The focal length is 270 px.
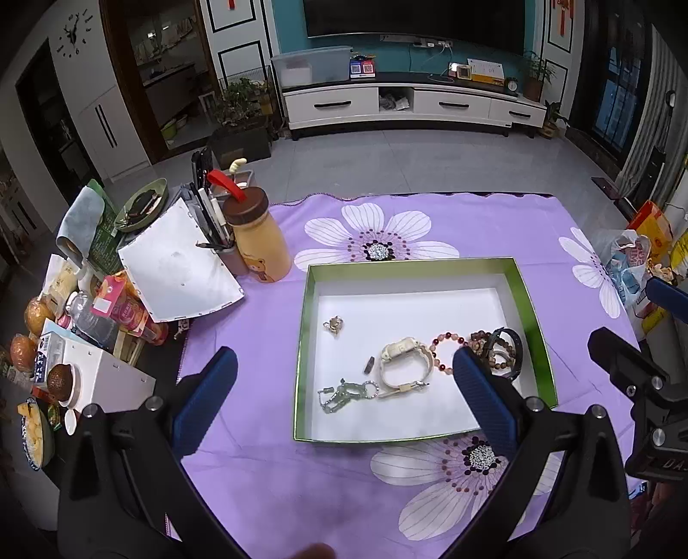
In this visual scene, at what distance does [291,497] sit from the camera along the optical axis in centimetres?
21.7

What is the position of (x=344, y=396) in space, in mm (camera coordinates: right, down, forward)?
(1, 148, 292)

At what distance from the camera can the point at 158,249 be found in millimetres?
348

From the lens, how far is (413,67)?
1.49m

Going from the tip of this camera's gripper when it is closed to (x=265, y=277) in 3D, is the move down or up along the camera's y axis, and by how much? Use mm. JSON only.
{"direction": "up", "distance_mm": 26}

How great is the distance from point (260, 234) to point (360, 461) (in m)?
0.31

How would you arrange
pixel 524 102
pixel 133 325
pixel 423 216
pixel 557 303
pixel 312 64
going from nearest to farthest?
pixel 133 325
pixel 557 303
pixel 423 216
pixel 312 64
pixel 524 102

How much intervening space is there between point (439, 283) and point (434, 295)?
22mm

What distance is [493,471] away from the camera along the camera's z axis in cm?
20.9

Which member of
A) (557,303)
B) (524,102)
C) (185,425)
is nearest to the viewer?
(185,425)

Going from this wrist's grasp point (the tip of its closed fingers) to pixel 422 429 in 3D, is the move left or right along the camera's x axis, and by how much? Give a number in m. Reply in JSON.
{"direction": "right", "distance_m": 0.092}

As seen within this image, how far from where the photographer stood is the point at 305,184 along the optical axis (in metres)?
1.34

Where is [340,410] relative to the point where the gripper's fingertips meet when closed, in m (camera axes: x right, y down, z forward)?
(-0.004, 0.127, 0.152)

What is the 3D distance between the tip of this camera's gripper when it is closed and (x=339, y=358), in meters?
0.21

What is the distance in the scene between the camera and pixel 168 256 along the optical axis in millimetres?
350

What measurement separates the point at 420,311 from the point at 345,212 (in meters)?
0.24

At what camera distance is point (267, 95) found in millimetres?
1464

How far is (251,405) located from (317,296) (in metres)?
0.17

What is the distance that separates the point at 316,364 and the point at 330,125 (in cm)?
170.6

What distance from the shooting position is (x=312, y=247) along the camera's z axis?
44.1 centimetres

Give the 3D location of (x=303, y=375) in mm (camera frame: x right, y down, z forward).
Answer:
(-43, 109, 263)

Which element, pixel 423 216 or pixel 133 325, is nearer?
pixel 133 325

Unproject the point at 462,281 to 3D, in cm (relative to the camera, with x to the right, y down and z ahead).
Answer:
(16.6, 1.3, 34.5)

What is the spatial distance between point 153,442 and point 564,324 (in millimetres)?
483

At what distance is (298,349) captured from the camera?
0.26 meters

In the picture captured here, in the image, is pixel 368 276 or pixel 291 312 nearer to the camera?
pixel 368 276

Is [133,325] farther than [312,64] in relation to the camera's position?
No
